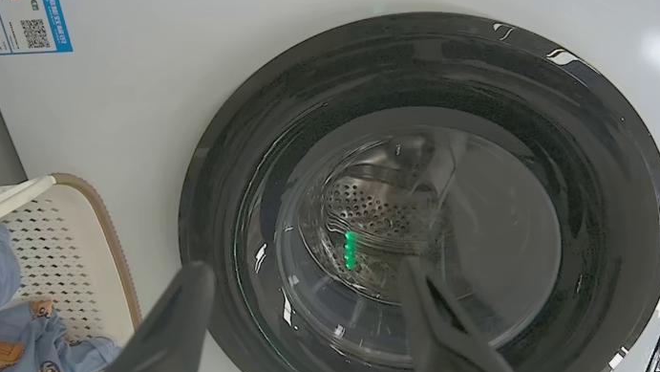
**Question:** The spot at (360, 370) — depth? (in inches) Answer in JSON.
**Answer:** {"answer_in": 21.2}

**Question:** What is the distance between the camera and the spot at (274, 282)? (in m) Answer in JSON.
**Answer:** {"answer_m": 0.505}

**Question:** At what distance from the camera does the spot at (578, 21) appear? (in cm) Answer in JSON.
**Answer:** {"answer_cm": 36.3}

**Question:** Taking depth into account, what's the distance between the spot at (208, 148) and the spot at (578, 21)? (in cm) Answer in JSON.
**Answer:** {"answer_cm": 32.0}

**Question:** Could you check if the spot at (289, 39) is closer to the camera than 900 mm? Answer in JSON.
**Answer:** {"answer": true}

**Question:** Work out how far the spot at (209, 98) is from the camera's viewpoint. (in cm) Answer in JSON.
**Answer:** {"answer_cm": 42.8}

